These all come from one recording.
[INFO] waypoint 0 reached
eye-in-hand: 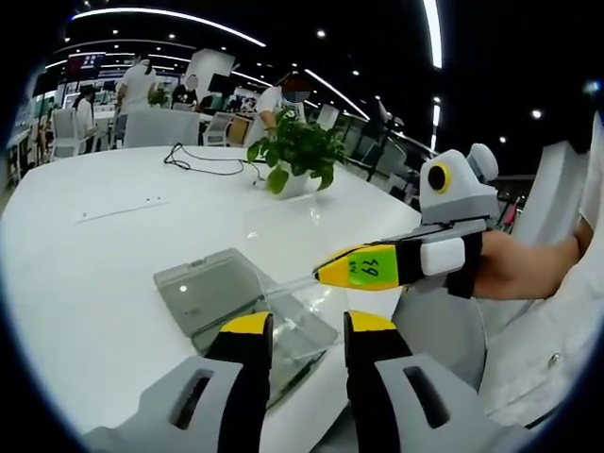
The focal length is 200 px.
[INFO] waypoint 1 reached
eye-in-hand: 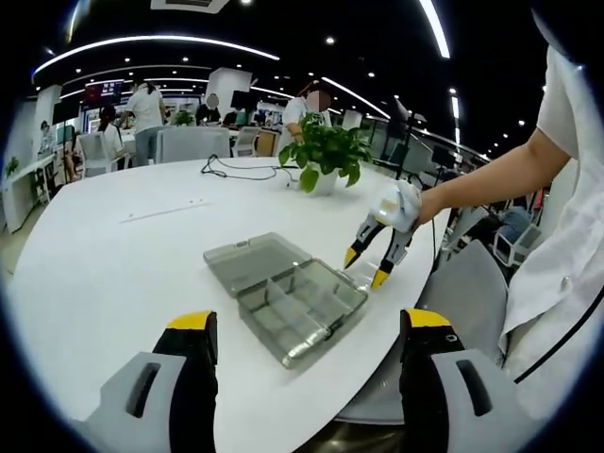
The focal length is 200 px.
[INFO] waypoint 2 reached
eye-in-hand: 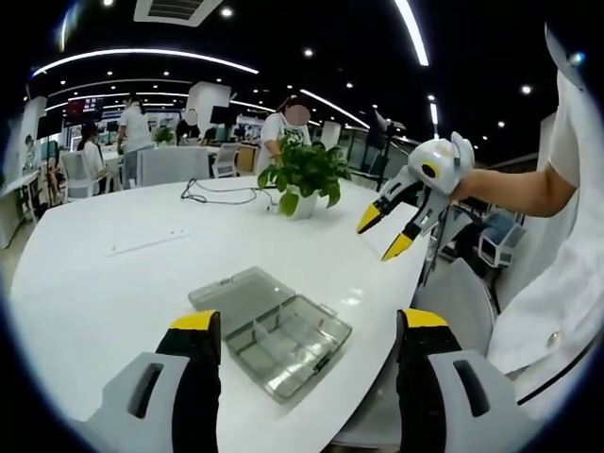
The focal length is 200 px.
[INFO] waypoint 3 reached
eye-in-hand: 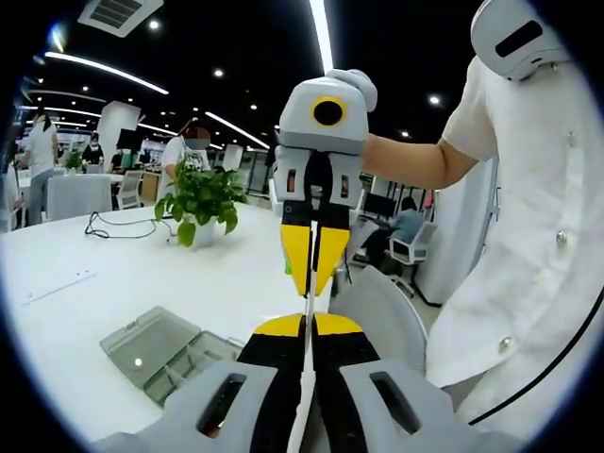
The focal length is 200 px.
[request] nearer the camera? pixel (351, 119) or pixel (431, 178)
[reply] Pixel (351, 119) is nearer the lens.
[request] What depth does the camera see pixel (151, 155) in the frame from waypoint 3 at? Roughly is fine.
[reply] It's 3983 millimetres away.
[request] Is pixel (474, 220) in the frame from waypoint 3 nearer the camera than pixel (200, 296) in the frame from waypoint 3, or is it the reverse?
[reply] I'd say pixel (200, 296) in the frame from waypoint 3.
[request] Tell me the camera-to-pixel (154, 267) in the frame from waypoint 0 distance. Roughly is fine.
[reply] Estimated at 259 millimetres.
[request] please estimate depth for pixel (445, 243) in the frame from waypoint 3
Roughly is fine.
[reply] Roughly 2014 millimetres.
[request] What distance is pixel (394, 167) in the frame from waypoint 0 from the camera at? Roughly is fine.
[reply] Maybe 4793 millimetres.
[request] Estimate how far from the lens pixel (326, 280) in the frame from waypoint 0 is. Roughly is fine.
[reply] Roughly 114 millimetres.
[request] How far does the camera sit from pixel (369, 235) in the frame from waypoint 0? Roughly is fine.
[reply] I'd say 699 millimetres.
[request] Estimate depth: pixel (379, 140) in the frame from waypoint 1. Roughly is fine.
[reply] It's about 4742 millimetres away.
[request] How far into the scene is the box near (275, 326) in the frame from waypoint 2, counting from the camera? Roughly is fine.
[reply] Roughly 300 millimetres from the viewpoint.
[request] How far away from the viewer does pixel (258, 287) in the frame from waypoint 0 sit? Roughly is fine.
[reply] It's roughly 293 millimetres from the lens.
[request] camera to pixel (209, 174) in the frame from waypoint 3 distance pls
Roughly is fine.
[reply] Maybe 649 millimetres.
